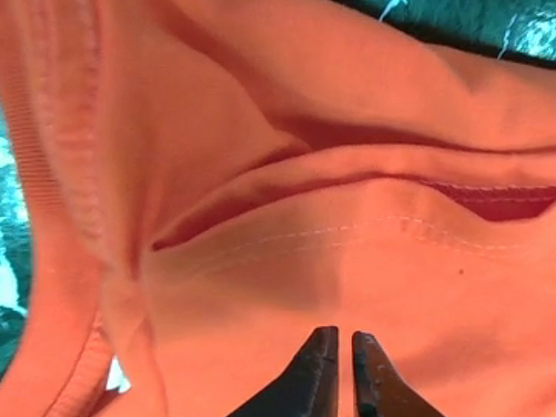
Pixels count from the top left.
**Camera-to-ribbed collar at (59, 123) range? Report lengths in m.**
About 0.132m.

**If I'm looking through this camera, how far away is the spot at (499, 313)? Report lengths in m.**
About 0.181m.

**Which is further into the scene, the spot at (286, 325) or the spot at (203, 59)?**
The spot at (286, 325).

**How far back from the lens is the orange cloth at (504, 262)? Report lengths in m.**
About 0.170m.

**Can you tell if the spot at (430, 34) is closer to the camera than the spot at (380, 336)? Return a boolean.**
True

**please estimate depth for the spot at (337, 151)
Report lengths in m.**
About 0.149m.

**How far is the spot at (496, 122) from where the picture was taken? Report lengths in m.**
About 0.151m.

